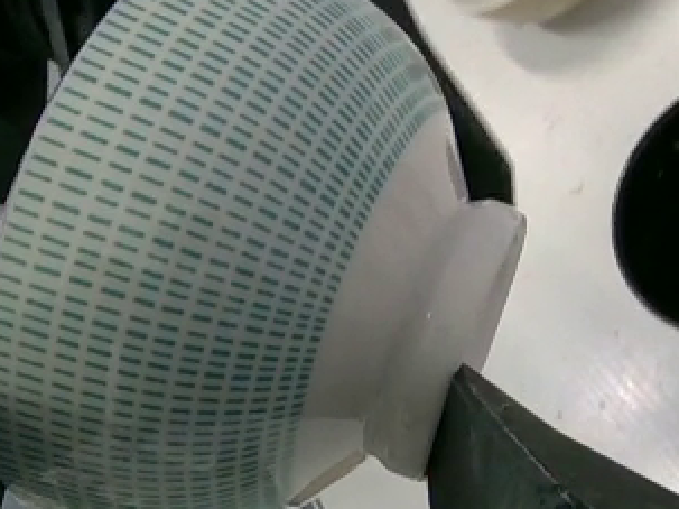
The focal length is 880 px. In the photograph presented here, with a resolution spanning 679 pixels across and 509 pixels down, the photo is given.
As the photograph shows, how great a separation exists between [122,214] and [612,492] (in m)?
0.066

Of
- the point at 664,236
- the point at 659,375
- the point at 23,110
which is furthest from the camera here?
the point at 659,375

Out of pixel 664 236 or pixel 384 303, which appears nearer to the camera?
pixel 384 303

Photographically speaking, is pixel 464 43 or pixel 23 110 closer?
pixel 23 110

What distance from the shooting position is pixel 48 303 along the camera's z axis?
0.111 meters

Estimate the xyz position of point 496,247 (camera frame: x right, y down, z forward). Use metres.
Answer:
(0.024, -0.001, 0.138)

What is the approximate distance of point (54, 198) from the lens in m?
0.111

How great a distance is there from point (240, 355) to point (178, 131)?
31 millimetres

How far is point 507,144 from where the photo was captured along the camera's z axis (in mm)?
535

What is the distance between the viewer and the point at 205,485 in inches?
4.93

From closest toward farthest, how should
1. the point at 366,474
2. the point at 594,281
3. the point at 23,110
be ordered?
the point at 23,110 → the point at 594,281 → the point at 366,474

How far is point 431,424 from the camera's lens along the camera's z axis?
134mm

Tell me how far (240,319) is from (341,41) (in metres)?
0.045

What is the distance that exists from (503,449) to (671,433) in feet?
1.117

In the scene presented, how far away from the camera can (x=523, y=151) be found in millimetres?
525

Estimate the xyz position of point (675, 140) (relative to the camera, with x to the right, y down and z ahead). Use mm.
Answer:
(143, -49, 394)

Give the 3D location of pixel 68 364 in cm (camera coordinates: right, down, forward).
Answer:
(-3.6, 1.4, 11.3)

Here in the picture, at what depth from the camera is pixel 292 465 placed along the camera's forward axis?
0.130 meters

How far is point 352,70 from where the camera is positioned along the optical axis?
0.130 metres

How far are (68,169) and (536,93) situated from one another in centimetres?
45.1

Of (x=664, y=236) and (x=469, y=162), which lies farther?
(x=664, y=236)

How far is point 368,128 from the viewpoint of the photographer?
12.8 cm

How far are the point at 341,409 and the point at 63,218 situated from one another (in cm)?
4.9
